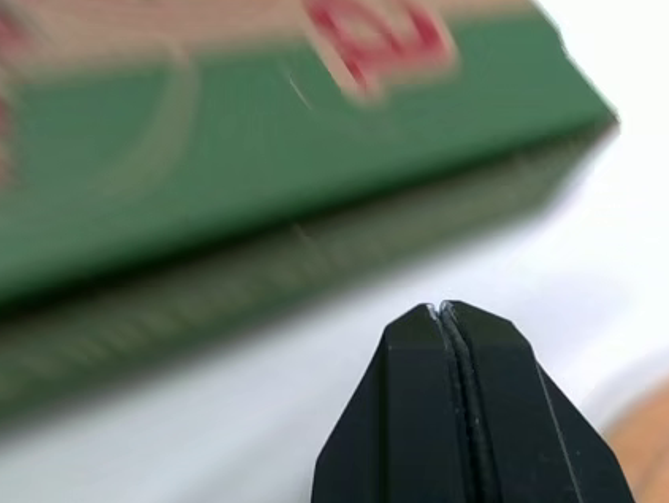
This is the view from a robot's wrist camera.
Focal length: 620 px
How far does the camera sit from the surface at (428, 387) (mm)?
The distance from the camera to the surface at (428, 387) comes out to 68 millimeters.
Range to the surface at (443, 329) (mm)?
Along the camera's viewing axis, the surface at (443, 329) is 82 millimeters out.
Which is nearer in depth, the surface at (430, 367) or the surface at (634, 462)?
Comparing the surface at (430, 367) and the surface at (634, 462), the smaller distance from the camera belongs to the surface at (430, 367).
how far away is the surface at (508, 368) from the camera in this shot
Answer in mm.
The z-distance from the camera to the surface at (508, 368) is 71 millimeters.
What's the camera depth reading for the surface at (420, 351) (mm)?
The distance from the camera to the surface at (420, 351) comes out to 74 millimeters.
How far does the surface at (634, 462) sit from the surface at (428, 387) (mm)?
A string stretched from the surface at (428, 387) to the surface at (634, 462) would measure 117 millimeters.
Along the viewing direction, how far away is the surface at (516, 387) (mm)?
From the lens, the surface at (516, 387) is about 68 millimeters away.
